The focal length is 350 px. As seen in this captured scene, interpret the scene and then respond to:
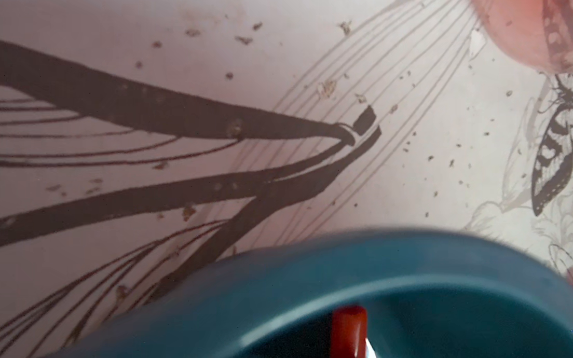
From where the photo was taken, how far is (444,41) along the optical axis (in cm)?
11.3

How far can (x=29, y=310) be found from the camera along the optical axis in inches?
3.36

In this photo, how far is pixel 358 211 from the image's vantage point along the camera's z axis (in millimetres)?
105

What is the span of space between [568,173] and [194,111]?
146 mm

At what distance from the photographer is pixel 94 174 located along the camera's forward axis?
0.09 m

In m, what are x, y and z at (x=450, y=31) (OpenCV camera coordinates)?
(0.057, -0.048, 0.114)

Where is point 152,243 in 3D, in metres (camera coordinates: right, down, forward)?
(-0.031, 0.015, 0.091)

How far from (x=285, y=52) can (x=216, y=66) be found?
19mm

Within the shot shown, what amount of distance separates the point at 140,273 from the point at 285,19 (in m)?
0.07

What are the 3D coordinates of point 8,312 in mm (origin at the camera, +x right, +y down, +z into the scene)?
(-57, 27, 84)

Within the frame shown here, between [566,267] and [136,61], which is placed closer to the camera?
[136,61]

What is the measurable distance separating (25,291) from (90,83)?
4.5 centimetres

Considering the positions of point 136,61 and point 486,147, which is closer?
point 136,61

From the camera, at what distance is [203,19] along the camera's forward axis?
9.5cm

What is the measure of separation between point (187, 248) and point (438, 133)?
84mm

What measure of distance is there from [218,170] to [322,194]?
0.03 metres

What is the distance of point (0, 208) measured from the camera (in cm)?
8.4

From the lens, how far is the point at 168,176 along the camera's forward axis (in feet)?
0.30

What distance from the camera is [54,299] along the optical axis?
0.09 meters

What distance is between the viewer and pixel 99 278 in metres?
0.09
